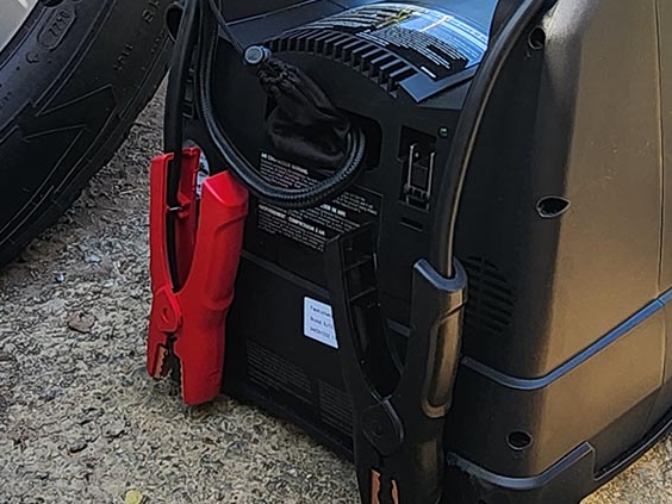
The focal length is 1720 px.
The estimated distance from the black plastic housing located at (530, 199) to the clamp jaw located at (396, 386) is 0.12 meters.
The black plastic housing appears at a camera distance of 0.83 meters.
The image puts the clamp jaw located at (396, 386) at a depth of 0.87 meters.
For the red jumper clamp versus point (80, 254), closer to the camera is the red jumper clamp.
